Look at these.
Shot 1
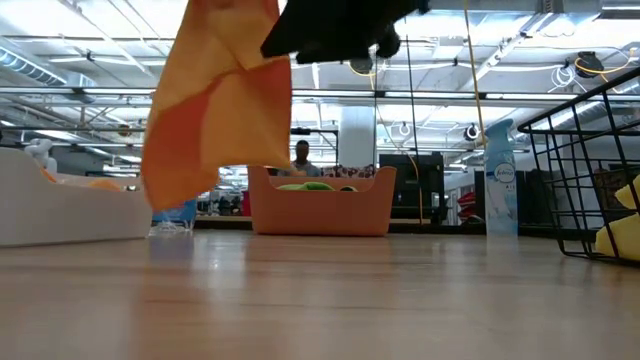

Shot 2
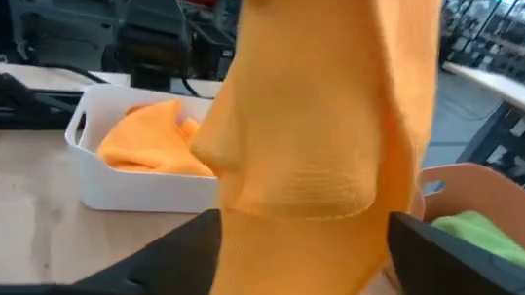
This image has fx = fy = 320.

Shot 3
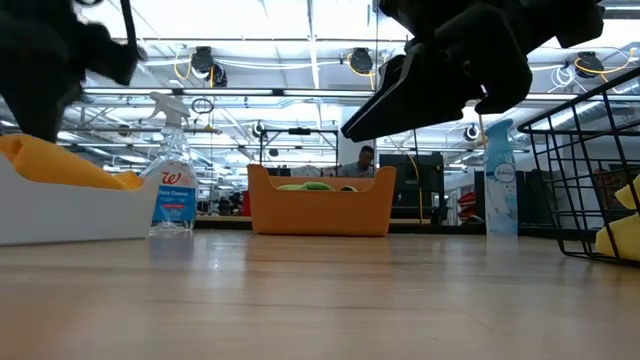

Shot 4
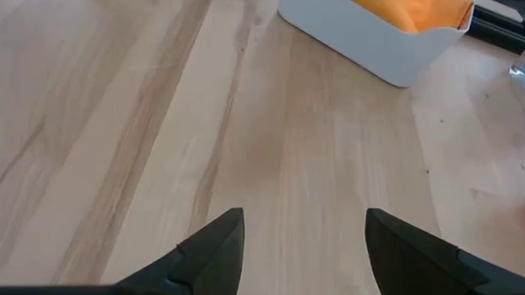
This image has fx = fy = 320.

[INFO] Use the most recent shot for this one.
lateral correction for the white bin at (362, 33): Right.
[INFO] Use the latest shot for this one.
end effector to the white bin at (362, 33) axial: 0.265 m.
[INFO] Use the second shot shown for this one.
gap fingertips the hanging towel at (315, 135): 0.030 m.
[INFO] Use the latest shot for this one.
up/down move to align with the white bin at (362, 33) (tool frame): 0.069 m up.
